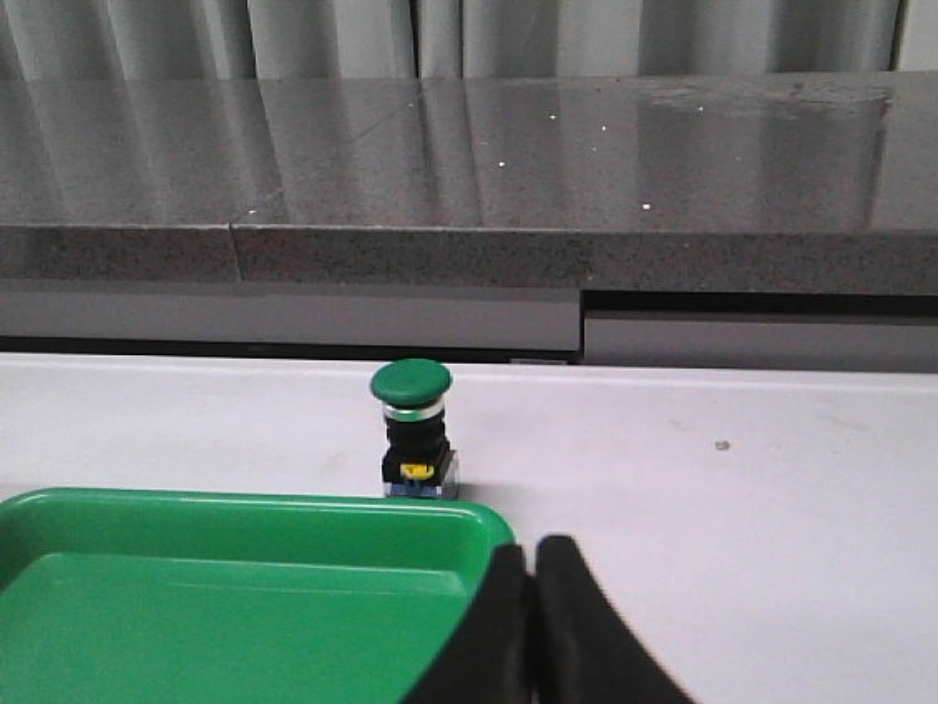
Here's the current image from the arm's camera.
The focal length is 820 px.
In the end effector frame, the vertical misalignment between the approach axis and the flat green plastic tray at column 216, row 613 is 15cm down.
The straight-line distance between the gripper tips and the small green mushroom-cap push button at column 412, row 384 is 27cm.
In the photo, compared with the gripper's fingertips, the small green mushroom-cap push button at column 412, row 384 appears higher.
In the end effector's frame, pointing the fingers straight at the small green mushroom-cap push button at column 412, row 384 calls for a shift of 6cm to the left and 6cm down.
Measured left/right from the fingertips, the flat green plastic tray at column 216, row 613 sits 14cm to the left.
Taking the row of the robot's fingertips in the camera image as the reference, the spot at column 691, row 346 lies above it.
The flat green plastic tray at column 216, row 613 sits 36cm from the camera.
